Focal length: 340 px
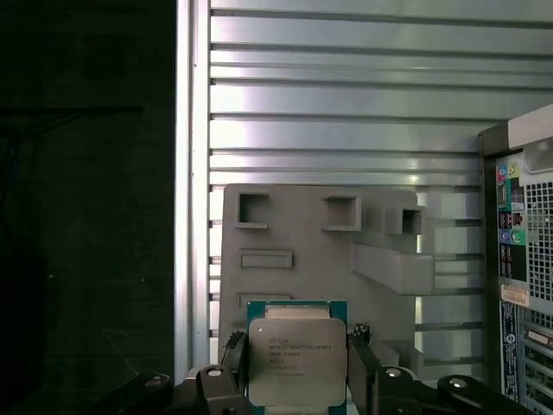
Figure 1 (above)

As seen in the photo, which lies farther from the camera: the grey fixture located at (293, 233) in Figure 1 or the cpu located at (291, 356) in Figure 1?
the grey fixture
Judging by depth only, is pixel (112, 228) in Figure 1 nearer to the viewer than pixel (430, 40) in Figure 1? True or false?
false
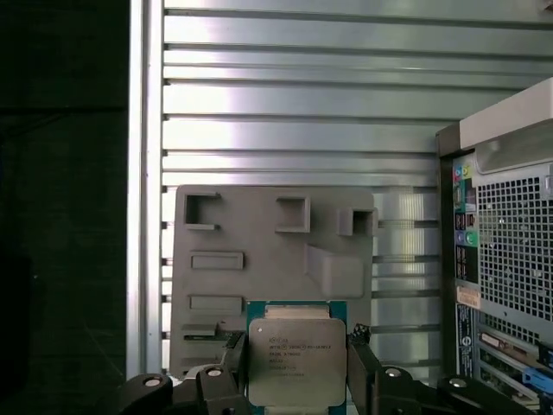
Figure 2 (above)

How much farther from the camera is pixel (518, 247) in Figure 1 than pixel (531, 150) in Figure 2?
8.3 cm
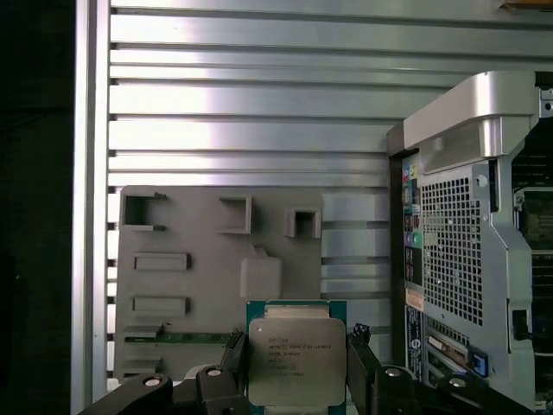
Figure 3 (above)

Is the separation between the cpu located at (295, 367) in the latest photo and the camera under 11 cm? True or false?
false
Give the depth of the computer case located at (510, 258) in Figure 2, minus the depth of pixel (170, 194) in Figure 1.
-89.3 cm
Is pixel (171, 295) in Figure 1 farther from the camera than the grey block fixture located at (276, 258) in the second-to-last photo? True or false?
true
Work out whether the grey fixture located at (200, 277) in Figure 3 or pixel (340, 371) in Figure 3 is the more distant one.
the grey fixture located at (200, 277) in Figure 3
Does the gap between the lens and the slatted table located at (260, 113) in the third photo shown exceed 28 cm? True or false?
true
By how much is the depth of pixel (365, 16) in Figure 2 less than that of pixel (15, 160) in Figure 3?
76.8 cm
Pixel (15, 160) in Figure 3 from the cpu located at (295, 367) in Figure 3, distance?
137.9 cm
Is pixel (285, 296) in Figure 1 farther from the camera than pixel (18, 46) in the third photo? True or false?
false
